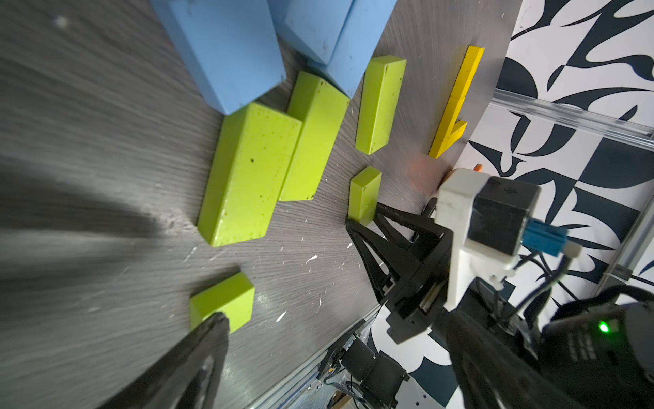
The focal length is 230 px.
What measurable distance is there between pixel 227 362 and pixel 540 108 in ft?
3.077

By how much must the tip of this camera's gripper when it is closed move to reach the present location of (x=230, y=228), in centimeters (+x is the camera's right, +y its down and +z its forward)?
(-4.6, -3.7, 0.7)

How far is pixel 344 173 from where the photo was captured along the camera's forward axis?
19.1 cm

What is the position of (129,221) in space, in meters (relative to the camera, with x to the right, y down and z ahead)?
(-0.074, 0.008, 0.083)

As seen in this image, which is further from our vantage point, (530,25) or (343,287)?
(530,25)

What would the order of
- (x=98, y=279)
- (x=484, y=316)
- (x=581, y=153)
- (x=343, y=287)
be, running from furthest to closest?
(x=581, y=153)
(x=343, y=287)
(x=484, y=316)
(x=98, y=279)

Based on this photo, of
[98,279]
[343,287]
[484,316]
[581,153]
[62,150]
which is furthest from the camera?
[581,153]

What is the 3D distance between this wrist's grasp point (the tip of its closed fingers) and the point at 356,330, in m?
0.513

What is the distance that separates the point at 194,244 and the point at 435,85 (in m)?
0.282

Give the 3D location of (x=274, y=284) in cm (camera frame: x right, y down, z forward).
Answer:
(-4.6, 6.4, 18.0)

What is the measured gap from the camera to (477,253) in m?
0.134

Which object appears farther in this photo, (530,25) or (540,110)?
(540,110)

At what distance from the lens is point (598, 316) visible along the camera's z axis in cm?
12.3

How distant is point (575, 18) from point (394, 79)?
0.614 metres

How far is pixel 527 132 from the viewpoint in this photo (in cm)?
71.2

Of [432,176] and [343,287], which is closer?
[343,287]

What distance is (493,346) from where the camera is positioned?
0.246 feet

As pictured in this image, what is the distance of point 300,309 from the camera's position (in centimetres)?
24.6

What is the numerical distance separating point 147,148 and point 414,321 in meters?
0.184

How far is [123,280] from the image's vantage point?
90mm

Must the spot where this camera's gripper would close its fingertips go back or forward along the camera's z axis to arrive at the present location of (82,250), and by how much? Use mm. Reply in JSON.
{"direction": "back", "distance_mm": 19}

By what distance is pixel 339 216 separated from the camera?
21.9 cm

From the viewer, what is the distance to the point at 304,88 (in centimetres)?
10.8

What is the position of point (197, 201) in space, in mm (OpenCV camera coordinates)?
(-59, 2, 100)

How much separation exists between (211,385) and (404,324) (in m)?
0.139

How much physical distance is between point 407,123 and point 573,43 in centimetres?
57.6

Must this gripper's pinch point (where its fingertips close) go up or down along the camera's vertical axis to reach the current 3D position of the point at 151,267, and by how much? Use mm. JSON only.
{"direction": "up", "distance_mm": 23}
